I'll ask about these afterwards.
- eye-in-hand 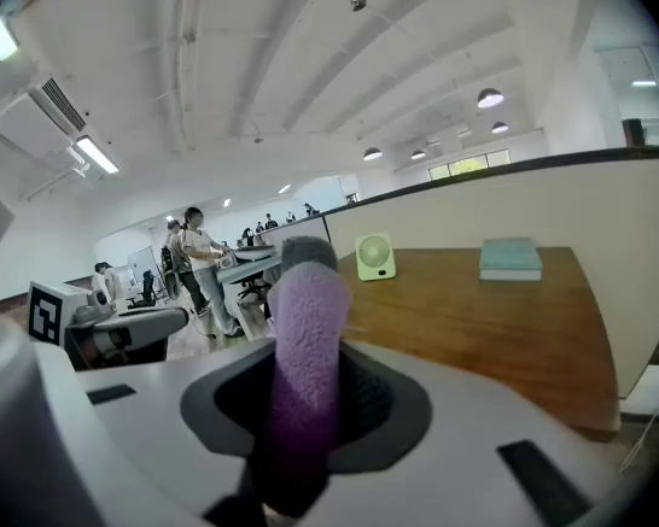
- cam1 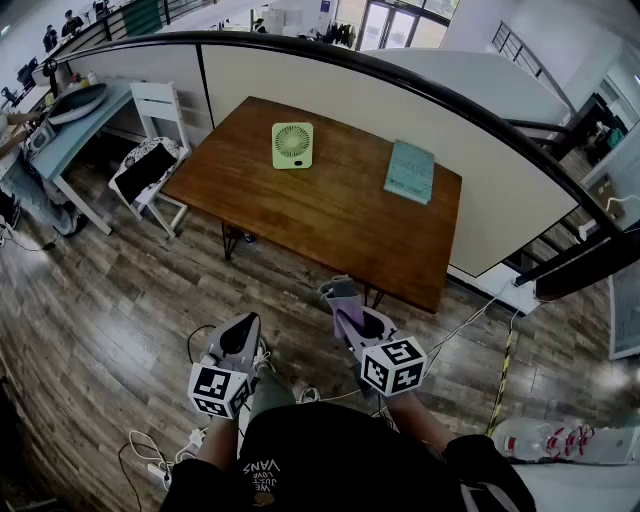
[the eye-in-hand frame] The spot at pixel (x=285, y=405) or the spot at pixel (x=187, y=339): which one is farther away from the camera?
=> The spot at pixel (x=187, y=339)
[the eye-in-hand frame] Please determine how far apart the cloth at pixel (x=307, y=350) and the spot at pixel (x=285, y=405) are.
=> Approx. 0.03 m
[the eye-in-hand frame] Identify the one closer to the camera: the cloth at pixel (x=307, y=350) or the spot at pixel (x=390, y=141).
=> The cloth at pixel (x=307, y=350)
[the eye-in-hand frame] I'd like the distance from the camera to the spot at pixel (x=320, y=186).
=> Approx. 5.28 m
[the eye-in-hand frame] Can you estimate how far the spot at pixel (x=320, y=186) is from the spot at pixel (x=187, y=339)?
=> Approx. 5.05 m
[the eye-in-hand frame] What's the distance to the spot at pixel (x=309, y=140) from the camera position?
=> Approx. 4.22 m
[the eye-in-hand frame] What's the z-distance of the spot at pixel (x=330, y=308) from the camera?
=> Approx. 0.10 m
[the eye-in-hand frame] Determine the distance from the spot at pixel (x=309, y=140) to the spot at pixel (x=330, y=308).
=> Approx. 5.30 m
